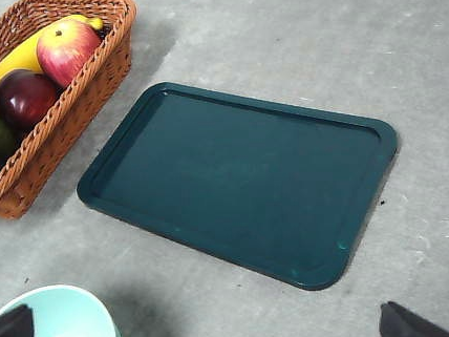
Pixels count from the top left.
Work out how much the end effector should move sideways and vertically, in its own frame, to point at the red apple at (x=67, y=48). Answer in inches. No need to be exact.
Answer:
The in-plane displacement from the gripper axis to the red apple at (x=67, y=48) amounts to 6in to the left and 2in up.
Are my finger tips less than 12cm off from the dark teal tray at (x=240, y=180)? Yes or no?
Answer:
no
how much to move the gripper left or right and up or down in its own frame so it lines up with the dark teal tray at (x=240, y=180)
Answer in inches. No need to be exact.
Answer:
To line the gripper up with the dark teal tray at (x=240, y=180) in its own frame, it should move 1in to the right and 2in down.
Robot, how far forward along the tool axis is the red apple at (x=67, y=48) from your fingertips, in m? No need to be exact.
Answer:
Approximately 0.40m.
